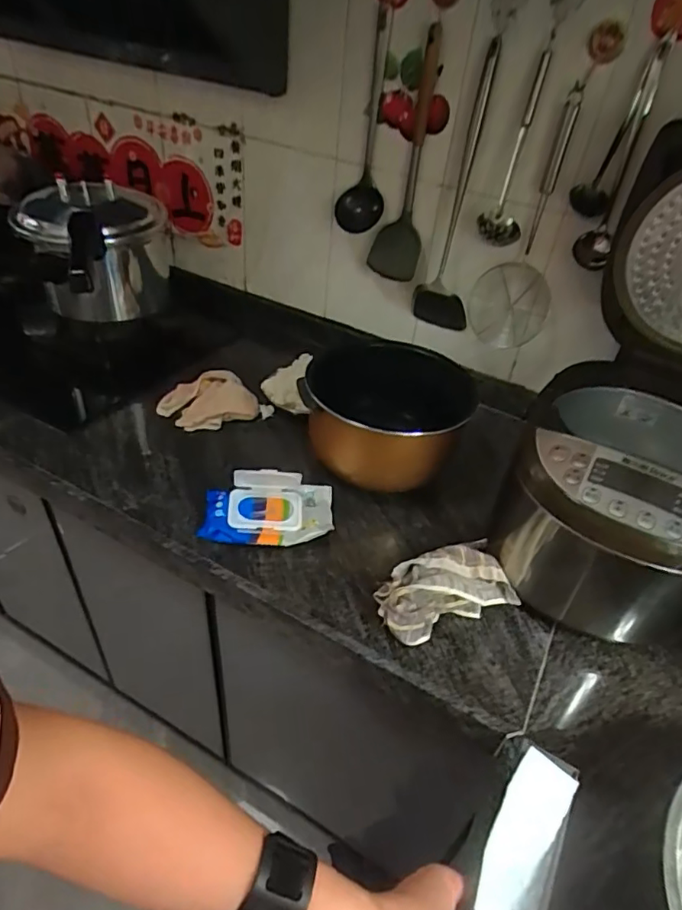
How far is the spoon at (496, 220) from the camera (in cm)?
81.7
